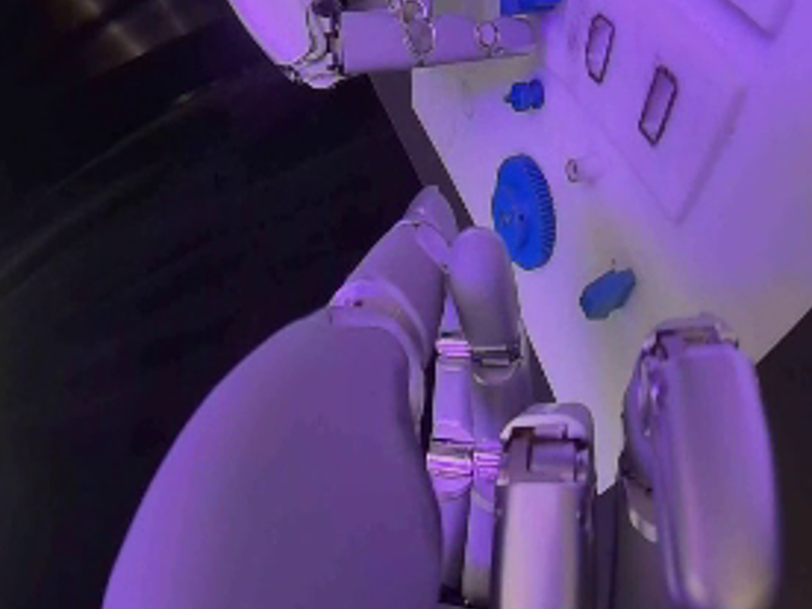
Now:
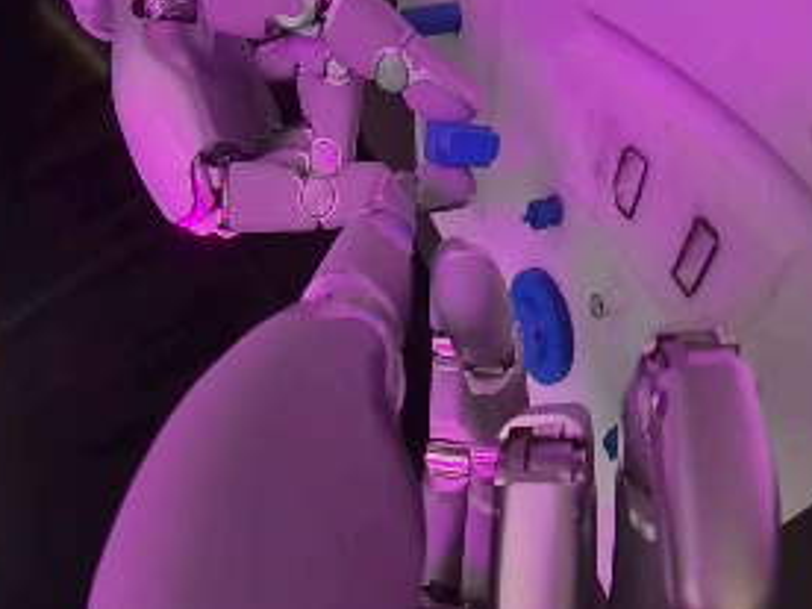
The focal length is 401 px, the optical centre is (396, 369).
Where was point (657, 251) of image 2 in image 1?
[625, 108]
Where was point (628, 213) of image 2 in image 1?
[598, 78]
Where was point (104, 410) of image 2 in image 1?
[104, 340]
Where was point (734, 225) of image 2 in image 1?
[689, 69]
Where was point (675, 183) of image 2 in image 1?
[637, 41]
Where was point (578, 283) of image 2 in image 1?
[556, 158]
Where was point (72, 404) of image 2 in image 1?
[72, 338]
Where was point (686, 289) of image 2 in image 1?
[652, 138]
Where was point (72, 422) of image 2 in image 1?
[72, 355]
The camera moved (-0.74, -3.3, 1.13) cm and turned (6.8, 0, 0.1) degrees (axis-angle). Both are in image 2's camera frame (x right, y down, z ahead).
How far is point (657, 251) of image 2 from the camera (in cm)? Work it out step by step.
Match in image 1: (625, 108)
Lens distortion: too large to triangulate
Depth by eye: about 13.3 cm
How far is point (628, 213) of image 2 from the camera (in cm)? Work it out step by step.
Match in image 1: (598, 78)
Lens distortion: too large to triangulate
Depth by eye: about 14.4 cm
